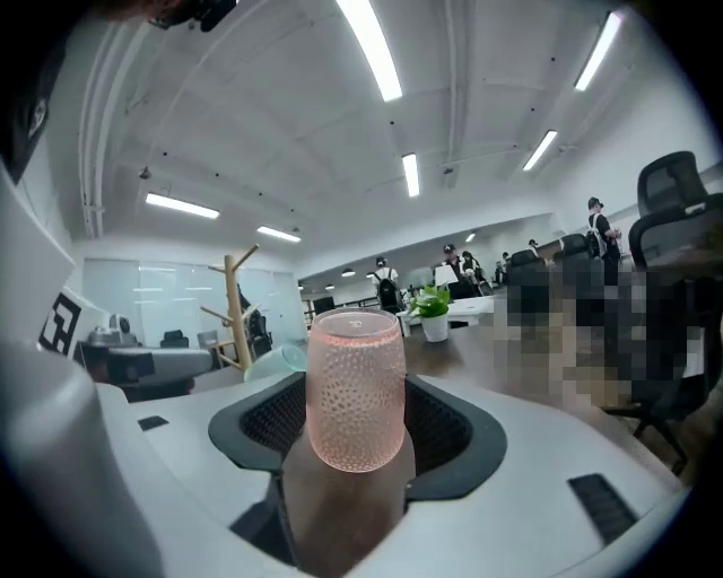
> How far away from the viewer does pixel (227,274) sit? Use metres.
About 0.275 m
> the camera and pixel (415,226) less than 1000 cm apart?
Yes
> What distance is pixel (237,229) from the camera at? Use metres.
About 3.763 m
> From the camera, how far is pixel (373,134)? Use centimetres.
About 234.0 cm
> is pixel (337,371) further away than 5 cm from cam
Yes
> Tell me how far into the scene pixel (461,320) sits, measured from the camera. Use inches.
About 41.7 in
